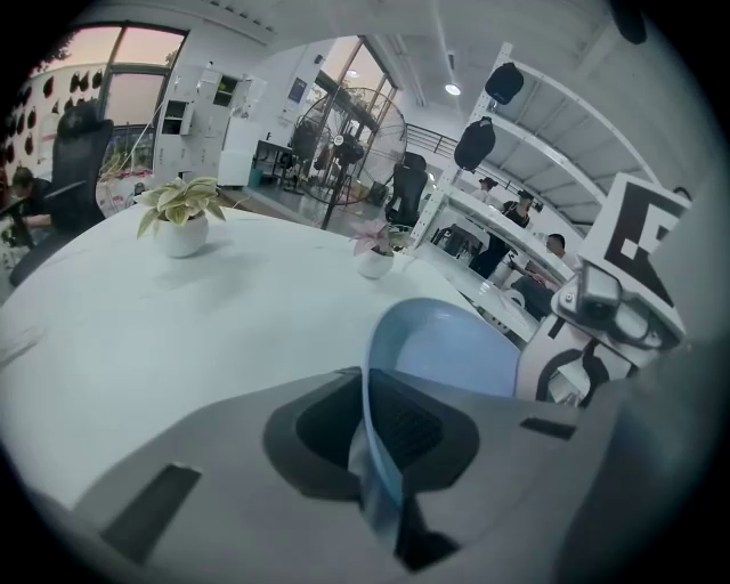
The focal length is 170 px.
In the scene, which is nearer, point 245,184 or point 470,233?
point 470,233

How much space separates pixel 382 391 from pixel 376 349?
5.1 cm

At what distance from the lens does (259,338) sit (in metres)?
0.116

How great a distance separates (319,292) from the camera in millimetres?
188

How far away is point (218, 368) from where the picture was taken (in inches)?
3.34

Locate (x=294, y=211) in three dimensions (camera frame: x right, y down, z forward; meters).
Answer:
(-0.871, -0.974, 1.977)

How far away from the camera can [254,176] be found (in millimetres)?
2210

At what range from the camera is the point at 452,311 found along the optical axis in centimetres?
21.0

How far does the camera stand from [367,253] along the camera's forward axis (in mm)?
232

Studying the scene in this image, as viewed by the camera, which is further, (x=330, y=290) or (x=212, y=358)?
(x=330, y=290)

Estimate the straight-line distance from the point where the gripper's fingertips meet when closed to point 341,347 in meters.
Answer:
0.042

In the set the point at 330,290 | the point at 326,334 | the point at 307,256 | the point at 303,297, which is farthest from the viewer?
the point at 307,256

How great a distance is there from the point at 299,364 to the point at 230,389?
4.8 cm

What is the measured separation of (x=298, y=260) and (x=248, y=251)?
66mm

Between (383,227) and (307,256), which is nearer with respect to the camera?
(383,227)

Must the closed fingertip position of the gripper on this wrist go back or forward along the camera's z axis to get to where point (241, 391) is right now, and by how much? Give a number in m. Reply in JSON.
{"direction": "back", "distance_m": 0.028}

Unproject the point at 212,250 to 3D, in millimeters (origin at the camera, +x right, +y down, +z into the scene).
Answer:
(-180, -46, 164)

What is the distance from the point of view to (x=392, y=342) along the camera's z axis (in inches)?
6.18

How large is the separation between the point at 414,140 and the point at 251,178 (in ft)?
12.886

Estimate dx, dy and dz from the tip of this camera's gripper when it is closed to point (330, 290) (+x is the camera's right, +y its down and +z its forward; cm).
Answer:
(-4.8, -5.2, 8.9)

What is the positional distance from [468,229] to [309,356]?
6.955 ft

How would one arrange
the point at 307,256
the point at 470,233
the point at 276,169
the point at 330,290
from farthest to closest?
the point at 276,169, the point at 470,233, the point at 307,256, the point at 330,290

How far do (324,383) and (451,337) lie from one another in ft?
0.575

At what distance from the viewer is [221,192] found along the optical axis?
1.865 meters

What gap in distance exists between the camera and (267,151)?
2.211 metres

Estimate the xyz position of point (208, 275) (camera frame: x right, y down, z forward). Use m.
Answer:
(-0.154, -0.013, 0.136)

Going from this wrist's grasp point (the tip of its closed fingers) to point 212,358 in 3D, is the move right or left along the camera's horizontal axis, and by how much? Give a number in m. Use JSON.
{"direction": "left", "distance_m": 0.108}
